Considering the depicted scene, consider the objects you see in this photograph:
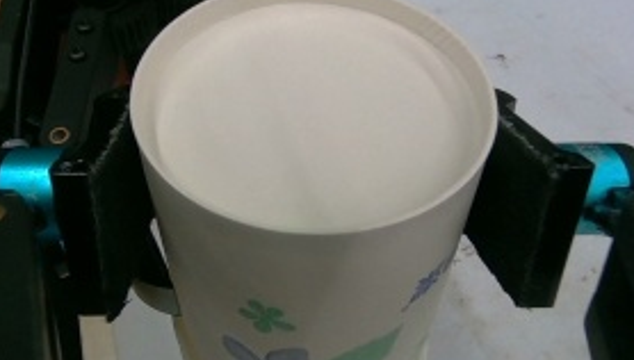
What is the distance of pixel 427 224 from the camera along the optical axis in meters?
0.070

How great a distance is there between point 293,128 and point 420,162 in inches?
0.77

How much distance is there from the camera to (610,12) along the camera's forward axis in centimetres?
35.2

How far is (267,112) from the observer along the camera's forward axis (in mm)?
78

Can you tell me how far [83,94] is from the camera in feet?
0.400

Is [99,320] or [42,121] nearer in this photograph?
[42,121]

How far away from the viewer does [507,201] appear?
0.085m

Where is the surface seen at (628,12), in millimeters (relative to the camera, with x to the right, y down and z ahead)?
(209, -114, 352)

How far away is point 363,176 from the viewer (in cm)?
7.3

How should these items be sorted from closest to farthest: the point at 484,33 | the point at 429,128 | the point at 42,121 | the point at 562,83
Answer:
the point at 429,128 < the point at 42,121 < the point at 562,83 < the point at 484,33

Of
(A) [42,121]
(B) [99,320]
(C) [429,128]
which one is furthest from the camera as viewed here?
(B) [99,320]

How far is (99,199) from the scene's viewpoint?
0.071 meters

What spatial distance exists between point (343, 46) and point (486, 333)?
16.7 centimetres

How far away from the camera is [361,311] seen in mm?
78

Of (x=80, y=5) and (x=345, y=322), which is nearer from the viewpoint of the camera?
(x=345, y=322)

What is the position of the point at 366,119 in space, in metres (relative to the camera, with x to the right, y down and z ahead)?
(0.007, -0.010, 0.079)

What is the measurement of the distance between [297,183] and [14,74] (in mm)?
98

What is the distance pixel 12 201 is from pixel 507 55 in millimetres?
317

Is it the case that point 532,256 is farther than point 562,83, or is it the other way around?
point 562,83

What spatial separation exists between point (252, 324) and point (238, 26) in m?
0.053

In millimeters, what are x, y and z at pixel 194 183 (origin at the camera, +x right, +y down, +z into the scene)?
(-18, 0, 70)

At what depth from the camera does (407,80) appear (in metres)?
0.084

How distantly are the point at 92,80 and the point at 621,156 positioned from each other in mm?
118
